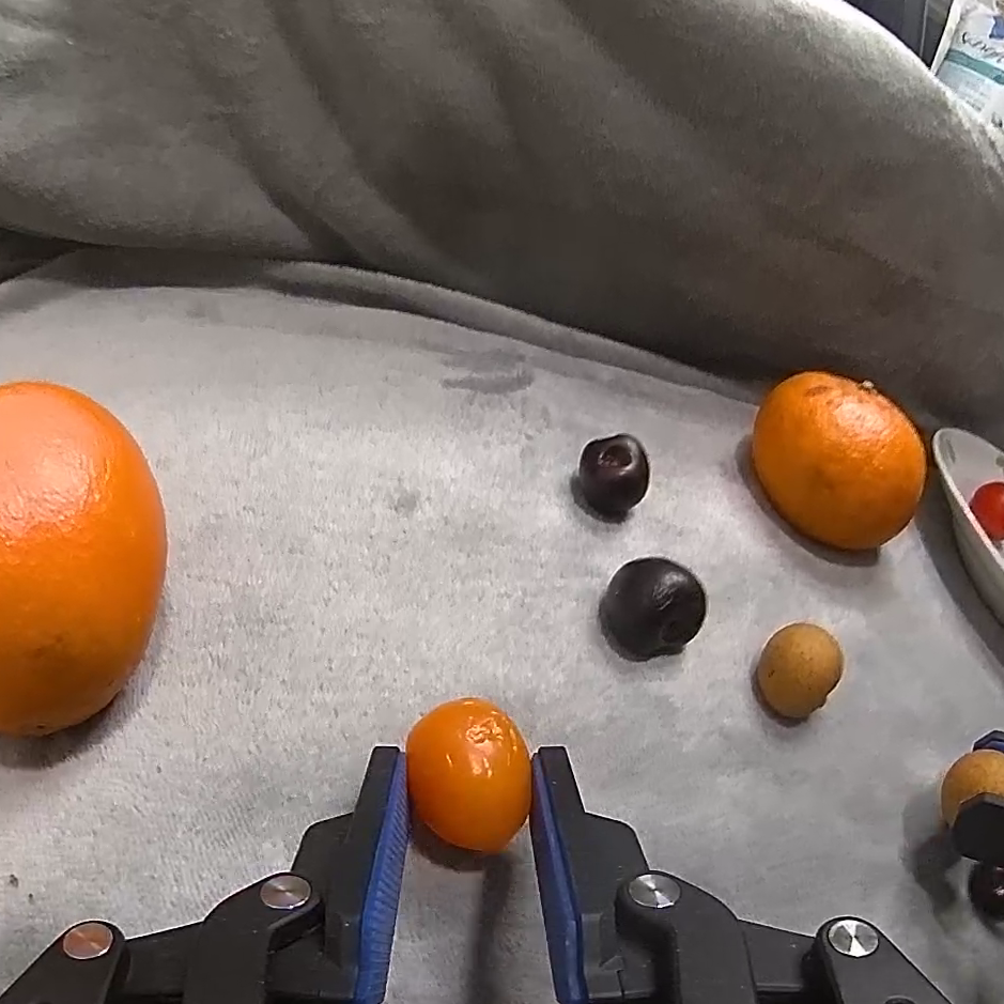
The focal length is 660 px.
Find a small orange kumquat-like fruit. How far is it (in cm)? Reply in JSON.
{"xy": [467, 787], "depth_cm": 11.2}
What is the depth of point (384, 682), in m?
0.147
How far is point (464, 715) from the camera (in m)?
0.119
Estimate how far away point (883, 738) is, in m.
0.173
